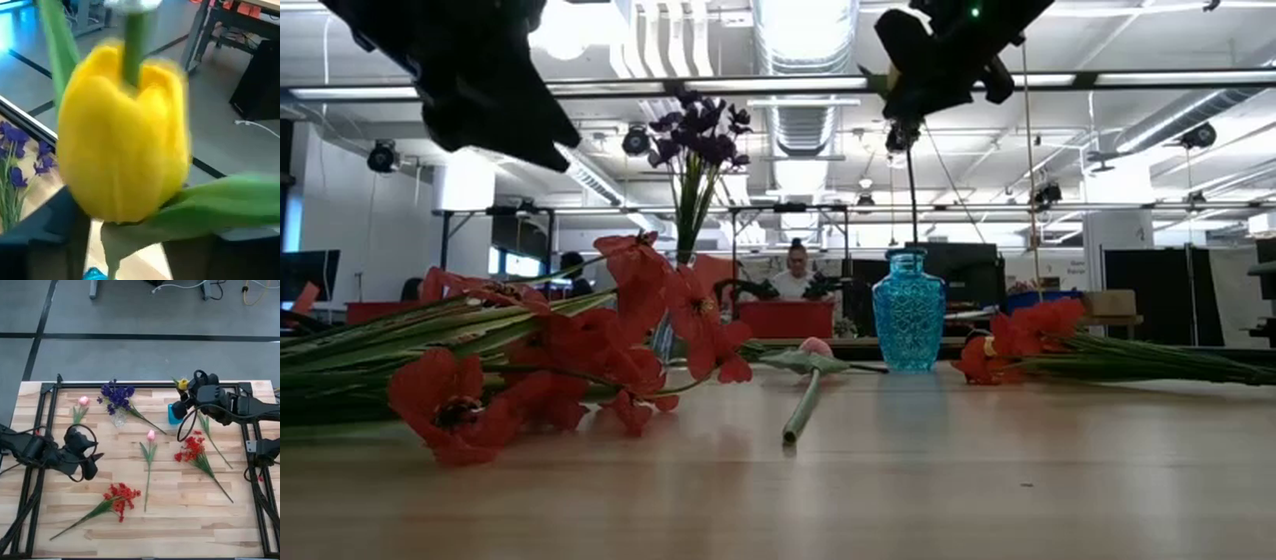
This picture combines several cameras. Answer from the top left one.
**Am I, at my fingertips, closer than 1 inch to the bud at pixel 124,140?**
No.

